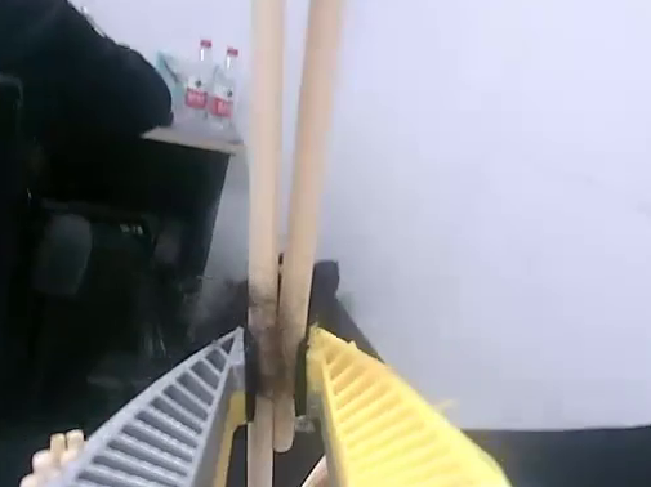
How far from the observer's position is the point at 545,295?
781 millimetres

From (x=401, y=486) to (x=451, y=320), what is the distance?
0.89 meters

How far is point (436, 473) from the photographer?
0.09 m

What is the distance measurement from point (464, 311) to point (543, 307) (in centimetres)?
15.7

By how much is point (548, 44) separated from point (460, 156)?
8.29 inches

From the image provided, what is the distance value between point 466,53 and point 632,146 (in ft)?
1.14

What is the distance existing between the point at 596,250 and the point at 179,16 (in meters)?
1.30

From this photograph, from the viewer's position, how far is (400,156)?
43.00 inches

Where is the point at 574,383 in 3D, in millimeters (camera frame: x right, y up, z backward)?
(312, -176, -741)

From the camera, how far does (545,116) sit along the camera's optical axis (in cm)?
79.7

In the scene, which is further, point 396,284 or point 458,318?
point 396,284

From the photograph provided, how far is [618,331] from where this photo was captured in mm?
698

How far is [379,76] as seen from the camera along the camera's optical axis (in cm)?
115.6

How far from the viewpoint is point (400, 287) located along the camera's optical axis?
42.99 inches

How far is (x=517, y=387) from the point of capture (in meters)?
0.82

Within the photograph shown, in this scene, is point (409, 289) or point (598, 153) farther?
point (409, 289)

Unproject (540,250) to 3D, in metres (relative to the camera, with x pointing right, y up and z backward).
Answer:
(0.289, -0.010, -0.793)

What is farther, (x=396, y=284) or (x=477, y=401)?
(x=396, y=284)

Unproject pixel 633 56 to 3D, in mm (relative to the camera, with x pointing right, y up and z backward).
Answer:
(363, 221, -698)

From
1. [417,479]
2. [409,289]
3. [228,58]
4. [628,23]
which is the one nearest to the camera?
[417,479]

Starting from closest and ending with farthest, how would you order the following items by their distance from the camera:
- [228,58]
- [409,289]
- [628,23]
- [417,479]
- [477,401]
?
[417,479], [628,23], [477,401], [409,289], [228,58]

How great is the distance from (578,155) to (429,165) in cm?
30.1

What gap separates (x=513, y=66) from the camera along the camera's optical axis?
85.3 centimetres
